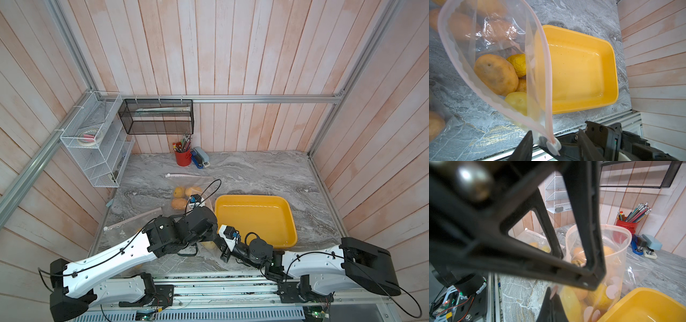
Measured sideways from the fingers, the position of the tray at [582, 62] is 119 millimeters right.
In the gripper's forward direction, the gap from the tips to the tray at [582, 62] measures 328 millimeters.
